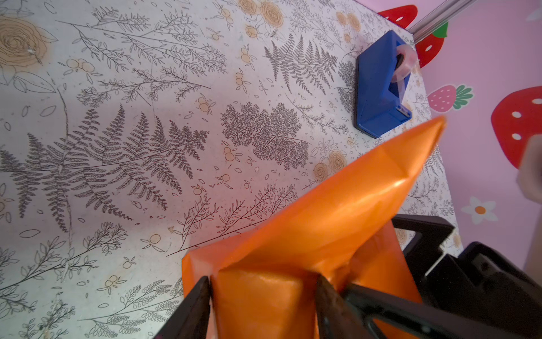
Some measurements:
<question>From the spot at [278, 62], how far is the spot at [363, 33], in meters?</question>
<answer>0.262m</answer>
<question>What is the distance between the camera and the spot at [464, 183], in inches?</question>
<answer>18.7in</answer>
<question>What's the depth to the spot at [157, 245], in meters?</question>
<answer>0.172m</answer>
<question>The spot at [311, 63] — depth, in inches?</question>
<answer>12.1in</answer>
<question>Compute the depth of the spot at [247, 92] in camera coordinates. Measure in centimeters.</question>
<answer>24.2cm</answer>
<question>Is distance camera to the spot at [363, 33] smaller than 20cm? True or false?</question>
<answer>false</answer>
